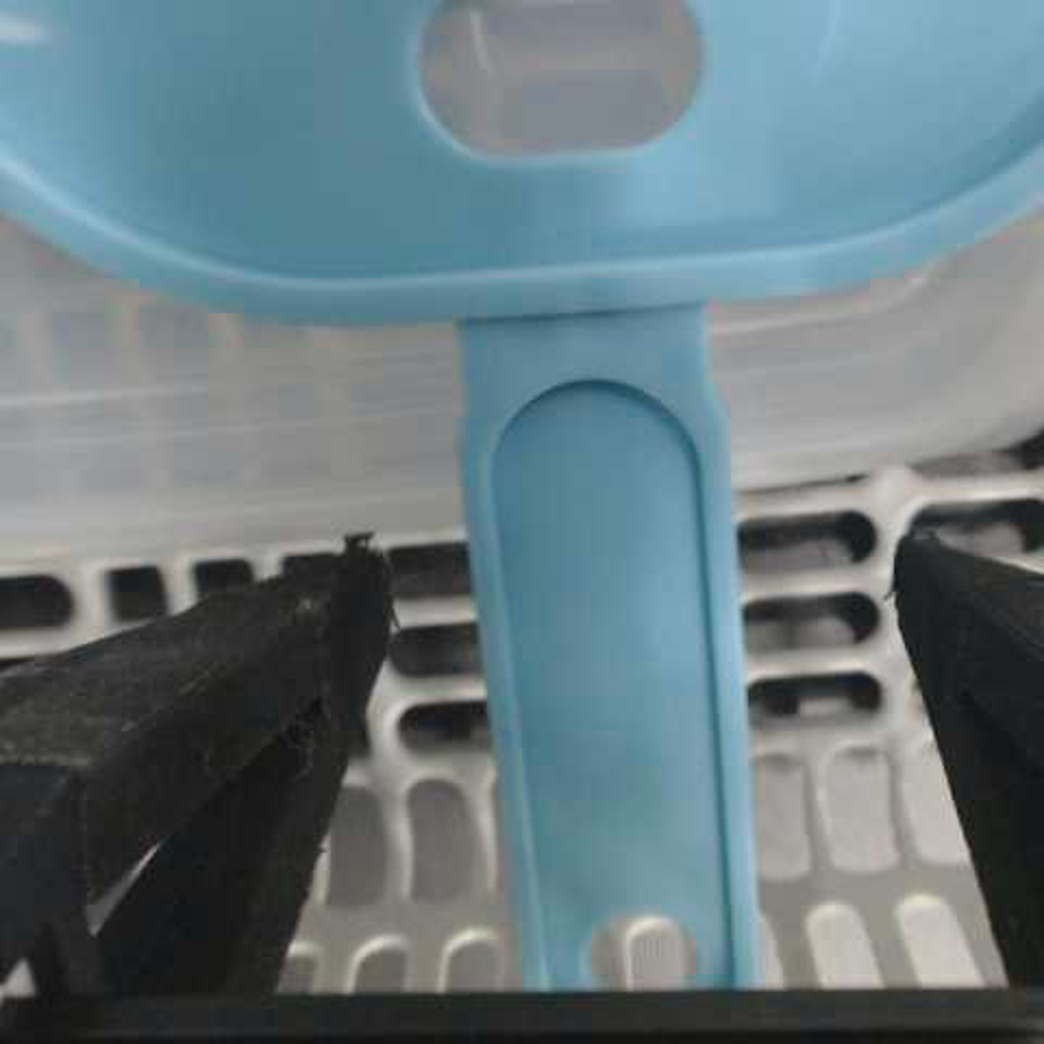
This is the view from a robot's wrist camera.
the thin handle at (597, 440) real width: 1.0 in
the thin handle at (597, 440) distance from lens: 5.1 in
